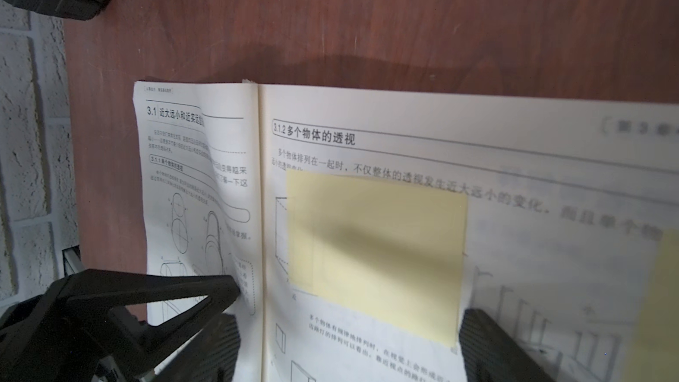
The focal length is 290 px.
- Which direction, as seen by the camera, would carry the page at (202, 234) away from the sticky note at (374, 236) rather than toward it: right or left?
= left
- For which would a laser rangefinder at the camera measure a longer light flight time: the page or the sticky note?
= the page
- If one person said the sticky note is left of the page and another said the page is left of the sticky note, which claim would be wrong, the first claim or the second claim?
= the first claim
